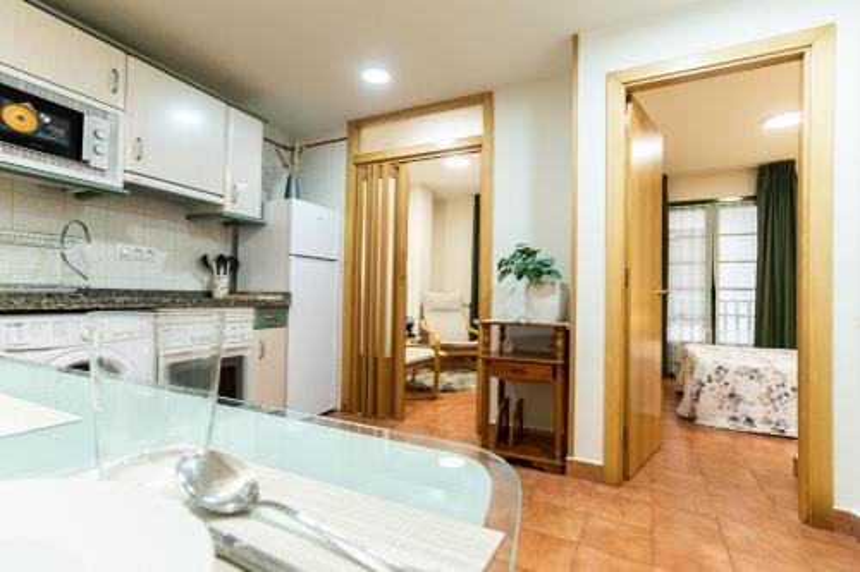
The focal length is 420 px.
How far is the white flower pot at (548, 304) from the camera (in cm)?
246.5
